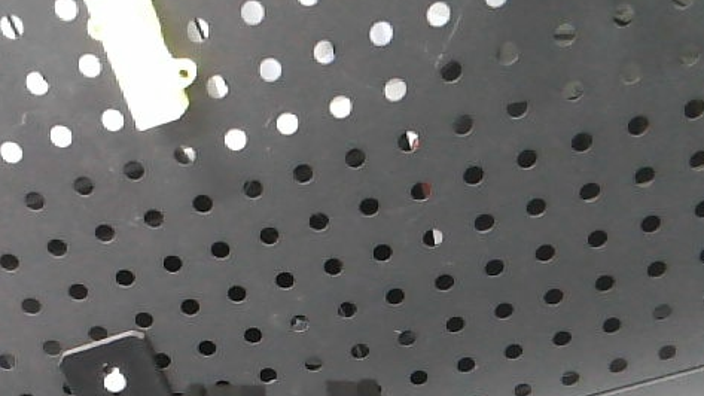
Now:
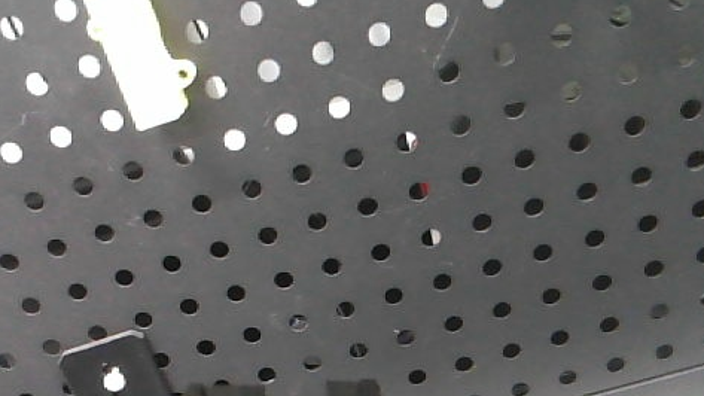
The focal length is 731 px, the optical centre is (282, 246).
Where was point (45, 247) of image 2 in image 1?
[45, 248]
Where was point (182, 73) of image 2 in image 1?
[183, 72]
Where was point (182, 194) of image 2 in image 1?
[183, 194]
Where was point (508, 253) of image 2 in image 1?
[510, 254]
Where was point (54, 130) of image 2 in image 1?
[54, 129]
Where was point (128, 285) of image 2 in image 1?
[129, 285]
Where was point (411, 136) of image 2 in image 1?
[413, 135]
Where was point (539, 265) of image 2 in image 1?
[541, 266]
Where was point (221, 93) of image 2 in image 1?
[221, 92]
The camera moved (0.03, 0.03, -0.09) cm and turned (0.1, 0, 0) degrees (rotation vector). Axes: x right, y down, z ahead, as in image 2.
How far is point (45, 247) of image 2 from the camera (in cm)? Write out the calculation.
Match in image 1: (45, 248)
Lens distortion: small
With the camera's turn undone = (45, 248) rotated by (-0.1, 0, 0) degrees = (45, 249)
Disparity in y = 249 - 247 = 2 px, too small to triangulate
Depth by eye: about 21.9 cm
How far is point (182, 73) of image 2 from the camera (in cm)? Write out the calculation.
Match in image 1: (183, 72)
Lens distortion: small
With the camera's turn undone = (183, 72) rotated by (-0.1, 0, 0) degrees = (183, 73)
Disparity in x = 183 - 182 = 1 px, too small to triangulate
Depth by eye: about 18.7 cm
